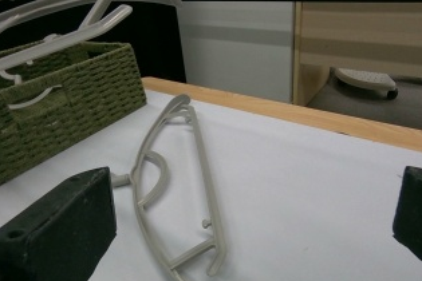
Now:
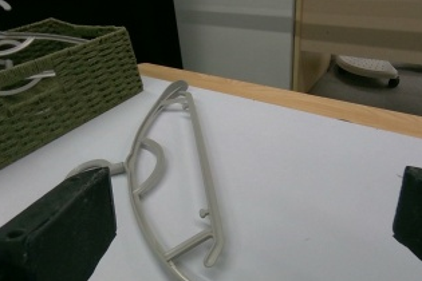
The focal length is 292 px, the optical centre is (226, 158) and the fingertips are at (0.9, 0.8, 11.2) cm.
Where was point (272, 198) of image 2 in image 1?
[272, 209]
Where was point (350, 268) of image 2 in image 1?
[349, 275]
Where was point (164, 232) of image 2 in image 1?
[168, 242]
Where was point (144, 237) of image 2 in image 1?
[149, 247]
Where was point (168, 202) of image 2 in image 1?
[171, 213]
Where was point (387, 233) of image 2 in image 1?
[386, 239]
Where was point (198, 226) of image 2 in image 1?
[201, 236]
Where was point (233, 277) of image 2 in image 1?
out of view
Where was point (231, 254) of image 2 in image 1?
[232, 264]
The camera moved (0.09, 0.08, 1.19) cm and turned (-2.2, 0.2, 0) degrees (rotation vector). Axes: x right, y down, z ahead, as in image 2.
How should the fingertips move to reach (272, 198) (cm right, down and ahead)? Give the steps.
Same point in image 1: (272, 209)
Lens distortion: small
With the camera's turn undone = (272, 209) rotated by (2.2, -0.2, 0) degrees = (271, 197)
Parallax in x = 271 - 272 = -1 px, too small to triangulate
Depth by eye: about 32.0 cm
Right of the camera = (x - centre x) * depth / focal length = (272 - 226) * 32.0 / 292 = 5.0 cm
Down from the camera = (y - centre y) * depth / focal length = (198 - 158) * 32.0 / 292 = 4.4 cm
Offset = (right, down, depth) - fingertips = (5.0, 4.4, 32.0) - (0.9, 0.8, 11.2) = (4.1, 3.6, 20.8) cm
Between the fingers? no
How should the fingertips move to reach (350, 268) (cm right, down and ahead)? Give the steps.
Same point in image 1: (349, 275)
Lens distortion: small
With the camera's turn undone = (349, 275) rotated by (2.2, -0.2, 0) degrees = (346, 262)
Parallax in y = 262 - 268 = -6 px, too small to triangulate
Depth by eye: about 24.8 cm
Right of the camera = (x - centre x) * depth / focal length = (350 - 226) * 24.8 / 292 = 10.5 cm
Down from the camera = (y - centre y) * depth / focal length = (268 - 158) * 24.8 / 292 = 9.3 cm
Offset = (right, down, depth) - fingertips = (10.5, 9.3, 24.8) - (0.9, 0.8, 11.2) = (9.6, 8.5, 13.6) cm
Between the fingers? no
